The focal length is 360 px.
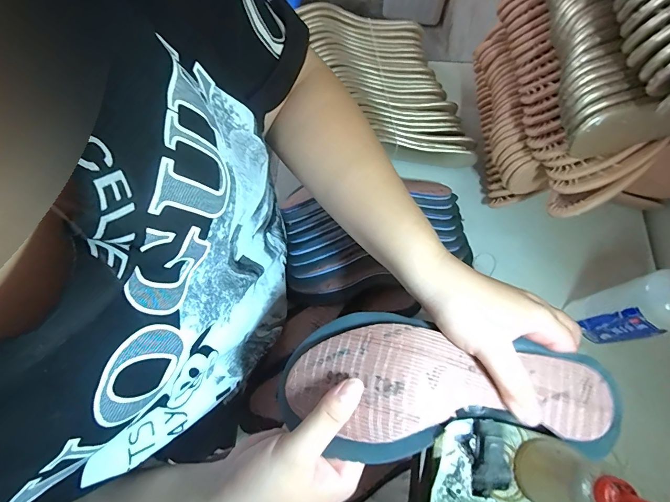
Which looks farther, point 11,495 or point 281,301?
point 281,301

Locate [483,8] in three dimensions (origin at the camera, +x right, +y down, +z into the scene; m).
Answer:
(0.546, -0.892, 1.340)

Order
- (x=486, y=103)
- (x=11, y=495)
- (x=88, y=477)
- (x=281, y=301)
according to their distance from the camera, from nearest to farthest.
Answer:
1. (x=11, y=495)
2. (x=88, y=477)
3. (x=281, y=301)
4. (x=486, y=103)

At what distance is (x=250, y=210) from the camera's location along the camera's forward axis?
297 mm

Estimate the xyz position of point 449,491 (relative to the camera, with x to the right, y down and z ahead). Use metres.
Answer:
(0.075, 0.158, 0.240)

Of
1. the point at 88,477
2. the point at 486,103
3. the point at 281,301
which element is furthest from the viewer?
the point at 486,103

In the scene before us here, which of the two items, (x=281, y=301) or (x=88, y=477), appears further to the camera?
(x=281, y=301)

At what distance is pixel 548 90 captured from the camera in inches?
14.40

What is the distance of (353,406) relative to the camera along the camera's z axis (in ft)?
0.80

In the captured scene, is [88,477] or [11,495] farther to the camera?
[88,477]

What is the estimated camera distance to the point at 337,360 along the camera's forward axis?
27.0 cm

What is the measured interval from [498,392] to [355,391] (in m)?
0.10

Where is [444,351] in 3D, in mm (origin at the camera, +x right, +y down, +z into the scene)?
(79, 72, 261)

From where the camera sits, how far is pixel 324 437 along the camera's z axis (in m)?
0.23

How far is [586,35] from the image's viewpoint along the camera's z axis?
309mm

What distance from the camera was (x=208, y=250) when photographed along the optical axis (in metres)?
0.24

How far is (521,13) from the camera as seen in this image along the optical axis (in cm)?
39.5

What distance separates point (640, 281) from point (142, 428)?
0.44 m

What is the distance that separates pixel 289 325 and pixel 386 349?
187 mm

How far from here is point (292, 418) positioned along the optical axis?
0.878ft

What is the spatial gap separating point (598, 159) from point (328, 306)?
1.010ft

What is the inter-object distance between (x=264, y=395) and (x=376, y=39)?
51.5cm
